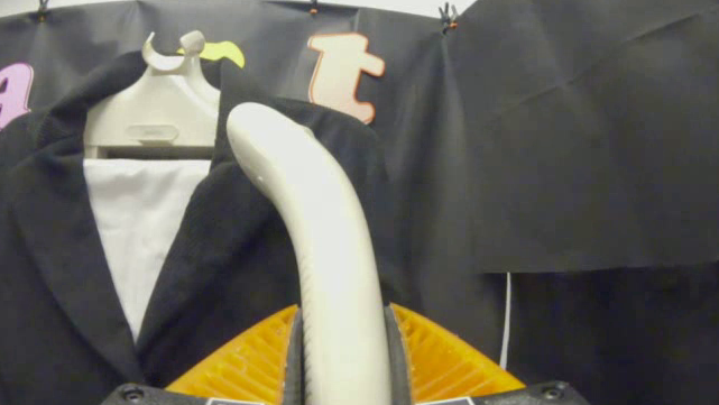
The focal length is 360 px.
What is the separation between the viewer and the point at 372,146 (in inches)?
12.40

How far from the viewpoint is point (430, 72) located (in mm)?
892

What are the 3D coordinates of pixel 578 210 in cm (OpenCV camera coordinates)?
(36.3, 2.6, 52.2)

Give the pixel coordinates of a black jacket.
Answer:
(43,281)

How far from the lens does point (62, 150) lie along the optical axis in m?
0.219

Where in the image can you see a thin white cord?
(507,320)

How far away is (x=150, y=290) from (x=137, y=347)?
0.175 ft

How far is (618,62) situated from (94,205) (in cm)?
67.5

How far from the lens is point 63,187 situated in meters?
0.213

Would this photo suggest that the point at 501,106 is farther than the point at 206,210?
Yes

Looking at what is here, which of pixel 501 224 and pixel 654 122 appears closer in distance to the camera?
pixel 654 122

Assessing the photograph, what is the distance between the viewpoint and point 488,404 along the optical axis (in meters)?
0.069

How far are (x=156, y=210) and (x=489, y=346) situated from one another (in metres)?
0.818

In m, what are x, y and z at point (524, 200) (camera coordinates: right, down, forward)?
(0.321, 0.002, 0.655)

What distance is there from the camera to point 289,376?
0.092 m

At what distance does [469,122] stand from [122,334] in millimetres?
839

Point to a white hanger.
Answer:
(158, 107)

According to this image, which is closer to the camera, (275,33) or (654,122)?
(654,122)

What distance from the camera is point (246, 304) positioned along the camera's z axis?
0.232 meters

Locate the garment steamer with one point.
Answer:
(323,258)

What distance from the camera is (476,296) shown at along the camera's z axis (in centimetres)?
79.6
